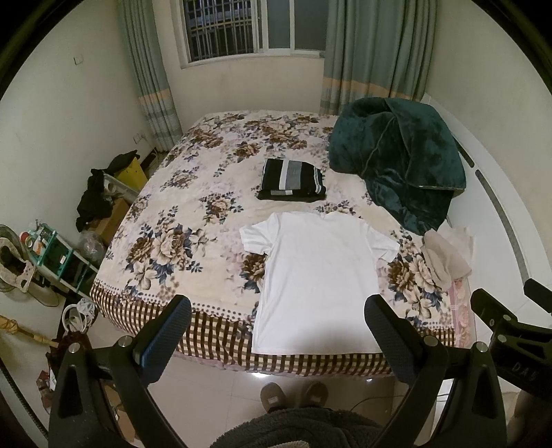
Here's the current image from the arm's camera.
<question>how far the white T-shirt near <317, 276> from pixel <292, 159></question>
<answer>75.2 cm</answer>
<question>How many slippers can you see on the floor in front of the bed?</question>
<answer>There are two slippers on the floor.</answer>
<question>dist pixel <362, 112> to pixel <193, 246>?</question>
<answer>129.7 cm</answer>
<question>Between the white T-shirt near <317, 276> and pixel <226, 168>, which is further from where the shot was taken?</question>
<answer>Pixel <226, 168></answer>
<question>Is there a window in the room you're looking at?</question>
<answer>Yes, there is a window at the far end of the room.</answer>
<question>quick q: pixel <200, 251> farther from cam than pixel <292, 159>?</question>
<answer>No</answer>
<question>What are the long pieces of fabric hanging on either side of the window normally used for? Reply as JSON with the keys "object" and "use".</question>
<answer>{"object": "curtains", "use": "covering a window to block light and give privacy"}</answer>
